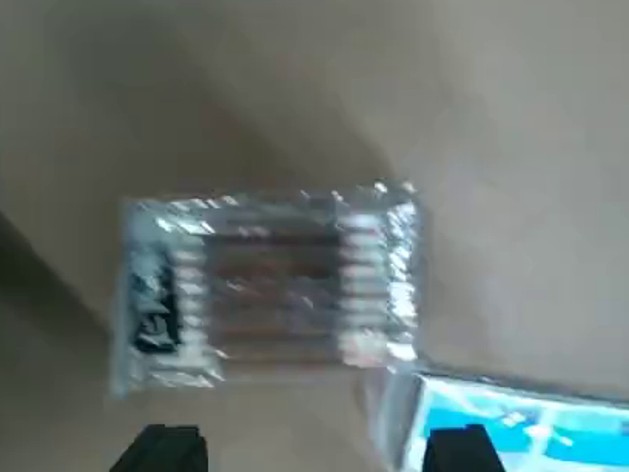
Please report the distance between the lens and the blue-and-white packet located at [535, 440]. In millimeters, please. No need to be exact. 228 mm.
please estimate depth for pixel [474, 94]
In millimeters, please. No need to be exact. 202 mm.
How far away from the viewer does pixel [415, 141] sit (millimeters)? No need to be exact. 206 mm.
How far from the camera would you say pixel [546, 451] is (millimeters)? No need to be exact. 229 mm.
